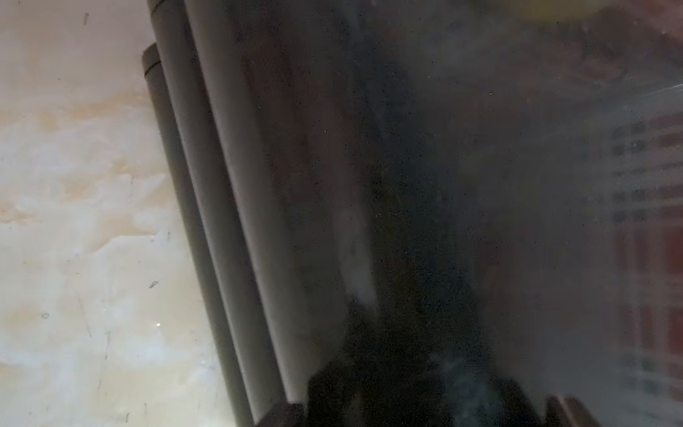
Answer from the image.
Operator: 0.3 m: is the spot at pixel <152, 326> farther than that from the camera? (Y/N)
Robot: N.
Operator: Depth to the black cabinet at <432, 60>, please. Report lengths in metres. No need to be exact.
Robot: 0.10
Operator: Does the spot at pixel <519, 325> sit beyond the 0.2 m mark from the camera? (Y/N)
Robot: N.
